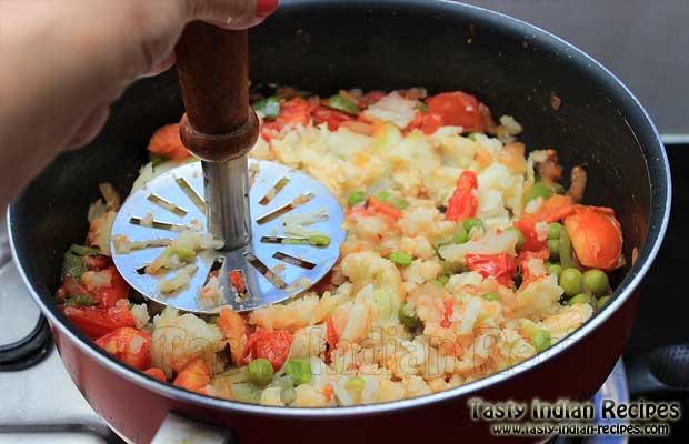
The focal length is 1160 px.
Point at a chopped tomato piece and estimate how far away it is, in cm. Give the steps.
Position in the image: (99, 319)
Edges: (67, 316), (133, 320)
Span in the image = √((133 − 67)² + (320 − 316)²) = 66 px
Real span ≈ 2.4 cm
Depth = focal length × real span / span in the image = 1160 × 2.4 / 66 = 42.2 cm
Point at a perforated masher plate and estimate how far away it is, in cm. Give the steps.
Position in the image: (247, 260)
Edges: (113, 235), (342, 233)
Span in the image = √((342 − 113)² + (235 − 233)²) = 229 px
Real span ≈ 8.9 cm
Depth = focal length × real span / span in the image = 1160 × 8.9 / 229 = 45.1 cm
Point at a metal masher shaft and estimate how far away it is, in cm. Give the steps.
Position in the image: (228, 201)
Edges: (225, 162), (232, 249)
Span in the image = √((232 − 225)² + (249 − 162)²) = 87 px
Real span ≈ 3.1 cm
Depth = focal length × real span / span in the image = 1160 × 3.1 / 87 = 41.3 cm
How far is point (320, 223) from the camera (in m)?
0.457
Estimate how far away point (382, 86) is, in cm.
52.6
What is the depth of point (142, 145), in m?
0.494
